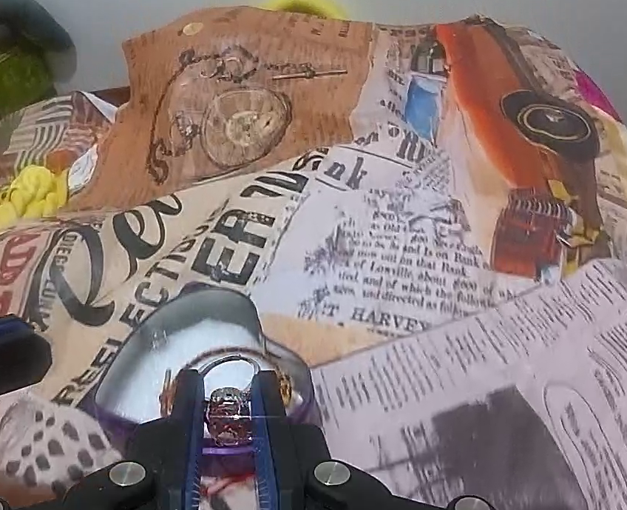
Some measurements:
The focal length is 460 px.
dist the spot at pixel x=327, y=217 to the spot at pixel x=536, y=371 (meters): 0.18
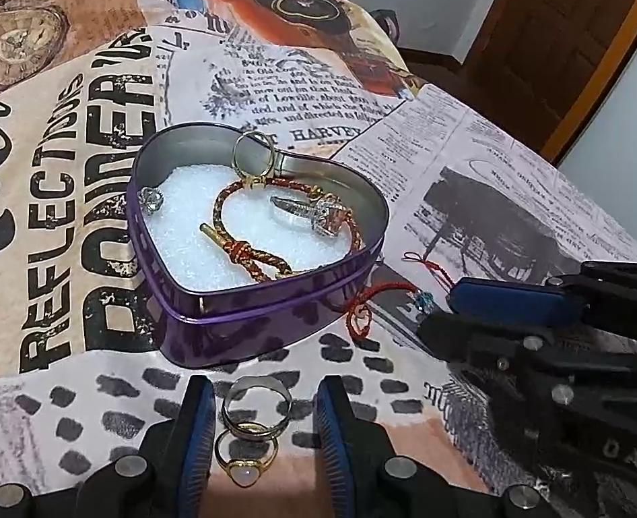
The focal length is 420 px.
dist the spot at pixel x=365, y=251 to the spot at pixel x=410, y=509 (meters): 0.09
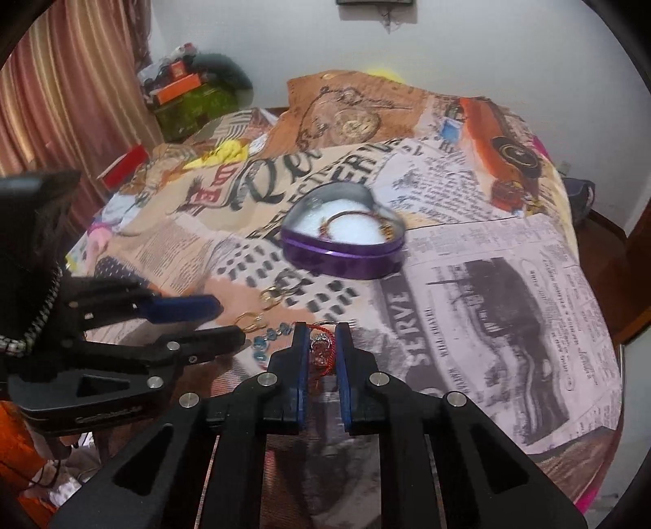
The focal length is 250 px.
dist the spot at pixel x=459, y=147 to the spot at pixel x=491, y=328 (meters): 0.47
